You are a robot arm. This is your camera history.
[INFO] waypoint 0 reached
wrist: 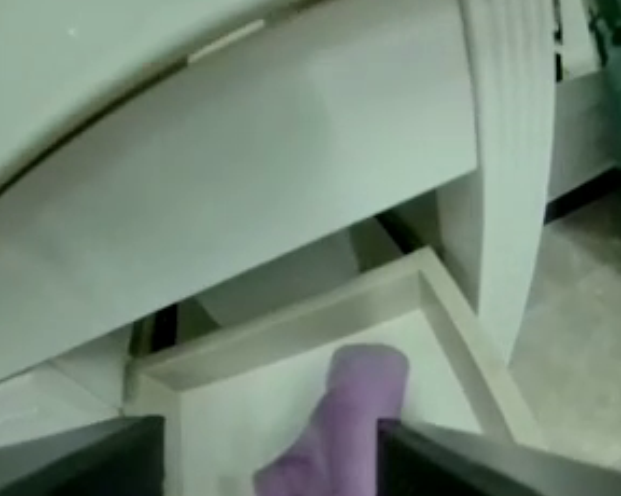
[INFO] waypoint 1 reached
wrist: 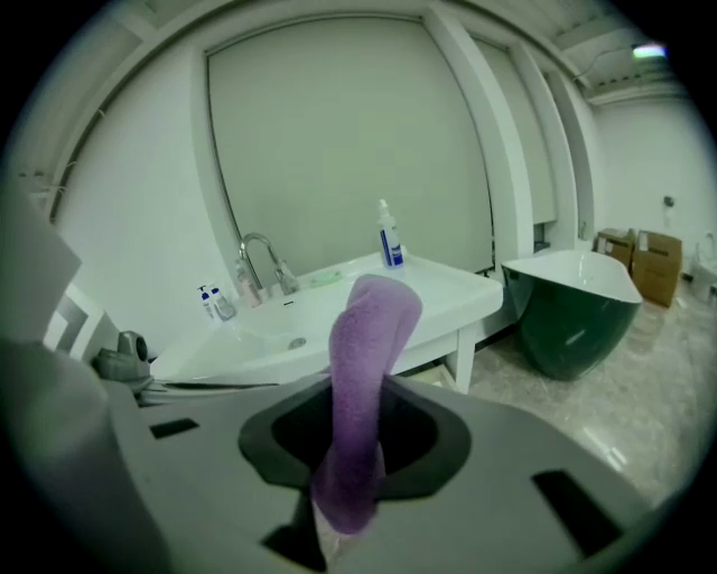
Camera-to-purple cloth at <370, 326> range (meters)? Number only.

0.093

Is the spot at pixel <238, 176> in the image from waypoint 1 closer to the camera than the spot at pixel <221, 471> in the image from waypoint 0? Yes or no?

No.

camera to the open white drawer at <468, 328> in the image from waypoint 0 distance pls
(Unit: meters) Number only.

0.187

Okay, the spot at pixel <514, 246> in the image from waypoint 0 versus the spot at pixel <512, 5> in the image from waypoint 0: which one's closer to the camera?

spot at pixel <512, 5> in the image from waypoint 0

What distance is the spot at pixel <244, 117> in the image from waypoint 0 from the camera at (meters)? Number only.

0.110

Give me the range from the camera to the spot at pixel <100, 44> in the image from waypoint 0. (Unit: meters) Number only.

0.056

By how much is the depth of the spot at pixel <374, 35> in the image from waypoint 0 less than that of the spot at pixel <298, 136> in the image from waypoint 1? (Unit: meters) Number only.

0.540

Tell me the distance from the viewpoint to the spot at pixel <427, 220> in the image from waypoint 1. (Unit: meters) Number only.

0.899

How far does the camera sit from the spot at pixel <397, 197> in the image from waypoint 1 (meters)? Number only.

0.832

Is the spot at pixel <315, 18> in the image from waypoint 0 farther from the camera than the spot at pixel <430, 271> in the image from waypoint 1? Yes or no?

No.

